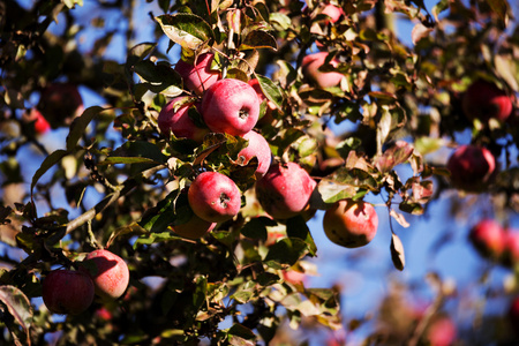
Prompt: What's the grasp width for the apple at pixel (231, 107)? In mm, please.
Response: 71 mm

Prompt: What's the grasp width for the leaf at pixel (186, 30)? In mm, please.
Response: 41 mm

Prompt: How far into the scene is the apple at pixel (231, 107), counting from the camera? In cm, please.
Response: 105 cm

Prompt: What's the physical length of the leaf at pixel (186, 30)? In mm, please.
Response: 76 mm

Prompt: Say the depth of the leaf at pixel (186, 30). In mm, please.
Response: 1087 mm

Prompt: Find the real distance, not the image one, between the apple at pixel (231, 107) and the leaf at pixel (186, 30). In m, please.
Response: 0.12 m

